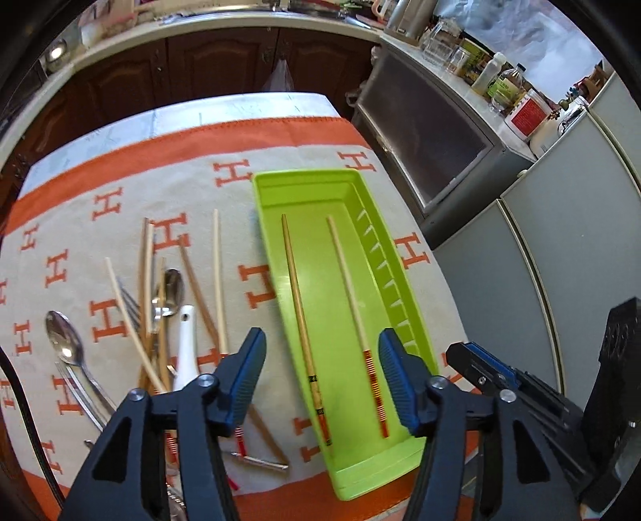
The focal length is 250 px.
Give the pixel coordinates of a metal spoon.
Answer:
[64,340]

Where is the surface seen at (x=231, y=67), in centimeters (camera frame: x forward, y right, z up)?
(58.1, -29.6, 69.2)

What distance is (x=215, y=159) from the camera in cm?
27.7

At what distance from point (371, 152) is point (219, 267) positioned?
0.958 feet

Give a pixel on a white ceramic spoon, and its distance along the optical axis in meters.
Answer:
(186, 344), 0.184 meters

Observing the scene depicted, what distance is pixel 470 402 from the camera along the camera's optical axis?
2.52 inches

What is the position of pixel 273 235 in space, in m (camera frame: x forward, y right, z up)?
(0.251, -0.047, 0.038)

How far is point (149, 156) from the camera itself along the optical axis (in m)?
0.257

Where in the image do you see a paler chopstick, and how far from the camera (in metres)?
(349,288), 0.248 metres

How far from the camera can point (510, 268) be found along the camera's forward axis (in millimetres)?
438

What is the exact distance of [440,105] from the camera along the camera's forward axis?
49.7 centimetres

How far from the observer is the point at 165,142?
27.2 centimetres

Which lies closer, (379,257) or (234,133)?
(379,257)

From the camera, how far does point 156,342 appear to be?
0.174 meters

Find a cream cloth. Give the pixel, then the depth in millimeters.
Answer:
(120, 188), 229 millimeters

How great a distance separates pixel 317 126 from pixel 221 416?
40.0 centimetres

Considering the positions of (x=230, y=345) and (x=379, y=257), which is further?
(x=379, y=257)

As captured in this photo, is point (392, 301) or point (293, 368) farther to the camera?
point (392, 301)

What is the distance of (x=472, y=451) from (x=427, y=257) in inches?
10.47

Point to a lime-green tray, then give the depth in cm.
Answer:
(353, 477), 15.7 cm

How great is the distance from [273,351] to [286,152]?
253 millimetres

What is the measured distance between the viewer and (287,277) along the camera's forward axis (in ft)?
0.779

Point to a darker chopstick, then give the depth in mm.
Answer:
(299, 304), 229 mm
